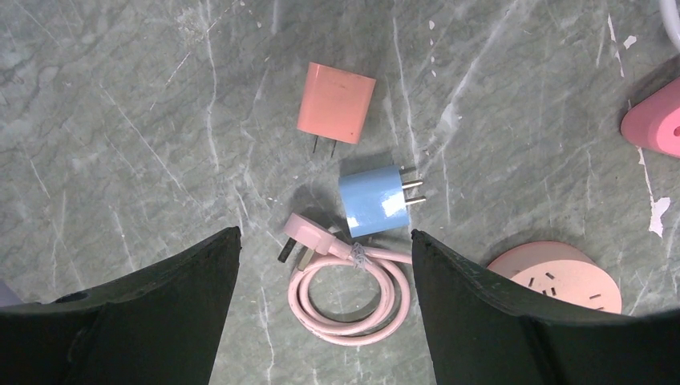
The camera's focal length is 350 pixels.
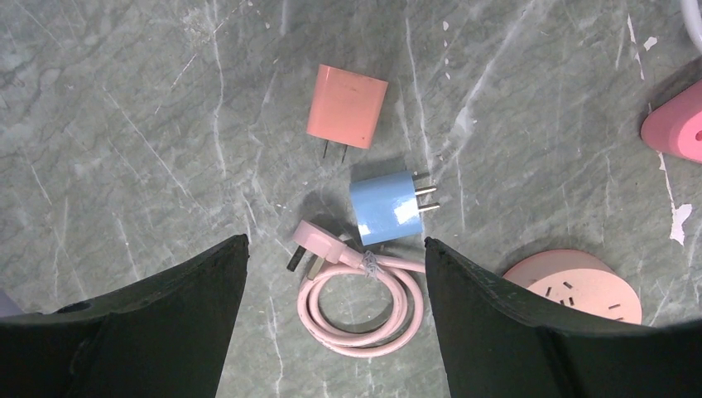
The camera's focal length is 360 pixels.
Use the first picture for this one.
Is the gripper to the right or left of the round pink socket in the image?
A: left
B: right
A
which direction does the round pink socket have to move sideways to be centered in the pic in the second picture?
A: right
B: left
B
